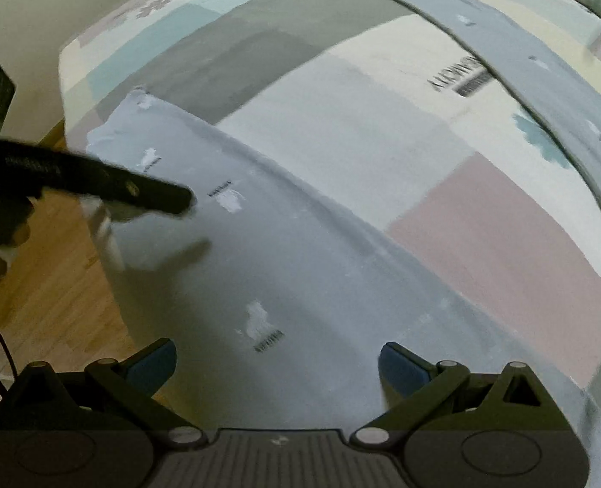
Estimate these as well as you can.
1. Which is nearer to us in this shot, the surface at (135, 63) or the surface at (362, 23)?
The surface at (362, 23)
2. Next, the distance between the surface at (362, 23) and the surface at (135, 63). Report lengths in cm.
30.4 cm
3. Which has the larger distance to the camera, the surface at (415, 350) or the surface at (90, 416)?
The surface at (415, 350)
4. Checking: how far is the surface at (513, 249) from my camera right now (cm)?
16.3 cm
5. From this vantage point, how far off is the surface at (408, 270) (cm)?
17.0 cm
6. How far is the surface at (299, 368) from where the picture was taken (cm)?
15.9 cm
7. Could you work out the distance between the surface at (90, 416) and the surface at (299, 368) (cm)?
12.0 cm
